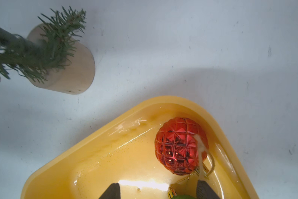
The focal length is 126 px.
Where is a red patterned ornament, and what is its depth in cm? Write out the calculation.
Position in the image: (181, 145)
Edge pixels: (167, 169), (192, 120)
Size in pixels = sqrt((192 - 167)^2 + (169 - 120)^2) = 55 px
Real size ≈ 5.2 cm
Depth = focal length * real size / size in pixels = 126 * 5.2 / 55 = 11.9 cm
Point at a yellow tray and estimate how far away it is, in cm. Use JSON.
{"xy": [58, 177], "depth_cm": 17.1}
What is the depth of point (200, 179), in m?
0.15
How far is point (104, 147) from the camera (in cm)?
18.0
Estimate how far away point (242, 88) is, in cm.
15.0
